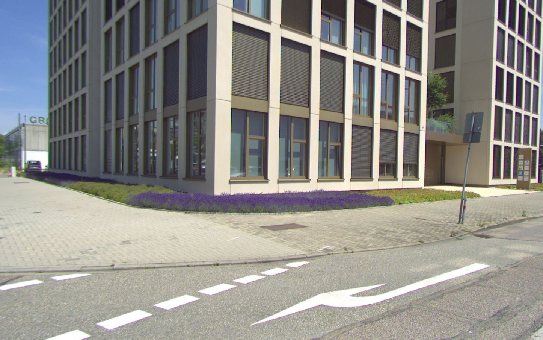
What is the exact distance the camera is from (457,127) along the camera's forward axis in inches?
1421

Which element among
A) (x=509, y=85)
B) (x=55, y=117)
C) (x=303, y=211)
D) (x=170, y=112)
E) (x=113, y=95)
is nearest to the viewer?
(x=303, y=211)

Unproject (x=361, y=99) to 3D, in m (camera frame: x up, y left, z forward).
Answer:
(3.95, -5.26, 21.79)

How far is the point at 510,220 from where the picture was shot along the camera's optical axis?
491 inches

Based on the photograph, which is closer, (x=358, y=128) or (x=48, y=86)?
(x=358, y=128)

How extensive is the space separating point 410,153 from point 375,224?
1551cm

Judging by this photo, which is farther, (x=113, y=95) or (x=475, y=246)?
(x=113, y=95)

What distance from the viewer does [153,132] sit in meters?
20.9

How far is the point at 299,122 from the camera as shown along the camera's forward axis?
1909cm

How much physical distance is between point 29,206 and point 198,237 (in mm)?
7990

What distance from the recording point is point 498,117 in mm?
34573

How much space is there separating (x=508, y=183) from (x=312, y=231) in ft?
101

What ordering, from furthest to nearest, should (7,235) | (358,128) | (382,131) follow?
(382,131)
(358,128)
(7,235)

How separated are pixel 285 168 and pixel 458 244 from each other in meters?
10.6

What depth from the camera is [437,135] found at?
30.5 m

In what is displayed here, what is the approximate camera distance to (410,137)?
986 inches

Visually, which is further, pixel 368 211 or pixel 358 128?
pixel 358 128

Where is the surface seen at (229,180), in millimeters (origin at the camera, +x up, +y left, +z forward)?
(-446, 1778, 15849)

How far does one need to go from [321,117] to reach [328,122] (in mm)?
758

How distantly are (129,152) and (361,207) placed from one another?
15.7 metres

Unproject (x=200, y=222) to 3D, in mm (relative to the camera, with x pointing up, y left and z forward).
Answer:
(-1387, 1924, 10161)

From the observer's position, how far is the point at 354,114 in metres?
21.2

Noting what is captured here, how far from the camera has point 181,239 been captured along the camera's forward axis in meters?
8.24
